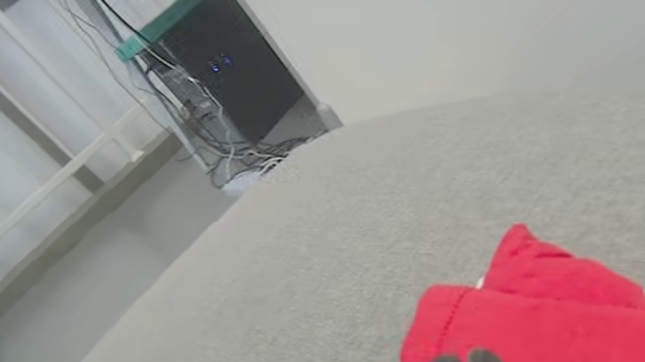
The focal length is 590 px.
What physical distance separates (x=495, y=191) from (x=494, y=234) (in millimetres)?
44

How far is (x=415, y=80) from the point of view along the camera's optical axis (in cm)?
106.3

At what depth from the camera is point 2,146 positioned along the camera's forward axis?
256.3cm

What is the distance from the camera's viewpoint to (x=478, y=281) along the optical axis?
0.870ft

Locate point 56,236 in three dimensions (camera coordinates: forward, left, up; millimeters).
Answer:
(2660, 1060, -244)

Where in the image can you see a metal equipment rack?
(162,20)

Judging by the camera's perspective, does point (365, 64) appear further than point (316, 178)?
Yes

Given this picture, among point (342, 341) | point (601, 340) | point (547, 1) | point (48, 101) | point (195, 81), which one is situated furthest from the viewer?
point (48, 101)

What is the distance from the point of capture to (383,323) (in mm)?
288

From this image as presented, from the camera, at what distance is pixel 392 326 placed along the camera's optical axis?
280mm

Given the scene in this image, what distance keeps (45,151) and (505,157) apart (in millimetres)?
2575

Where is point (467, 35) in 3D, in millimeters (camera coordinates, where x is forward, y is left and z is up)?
(907, -213, 214)

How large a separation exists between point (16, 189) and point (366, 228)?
2476 millimetres

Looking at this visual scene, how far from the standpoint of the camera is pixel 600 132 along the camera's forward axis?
316 mm

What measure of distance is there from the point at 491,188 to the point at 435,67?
0.70 metres

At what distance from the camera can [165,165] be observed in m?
2.82

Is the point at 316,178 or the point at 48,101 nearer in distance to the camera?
the point at 316,178

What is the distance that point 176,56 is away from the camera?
192.9 cm
